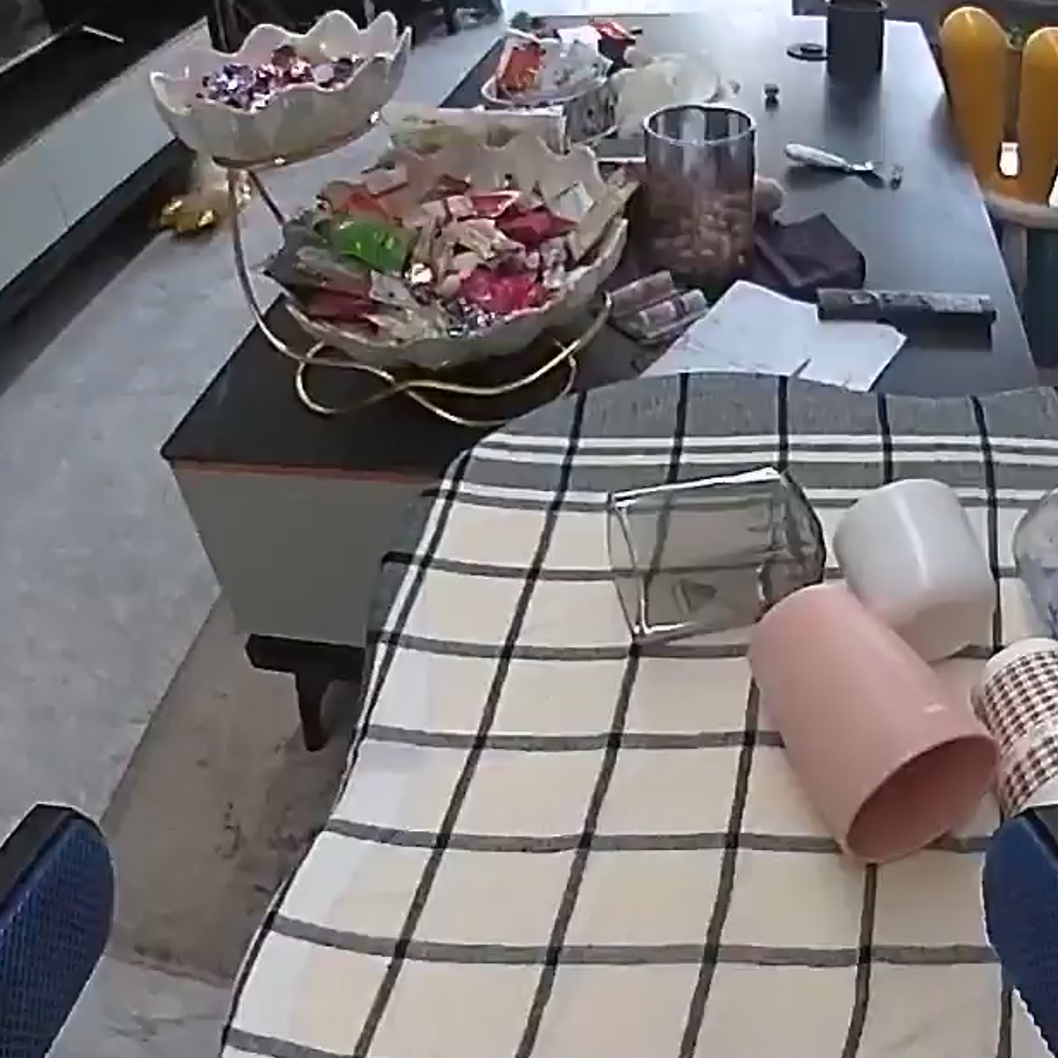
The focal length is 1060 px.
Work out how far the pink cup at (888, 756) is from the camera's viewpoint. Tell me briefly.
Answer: 0.368 meters from the camera.
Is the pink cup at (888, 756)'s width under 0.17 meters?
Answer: yes
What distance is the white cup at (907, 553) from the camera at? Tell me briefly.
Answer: 0.458 meters, roughly.
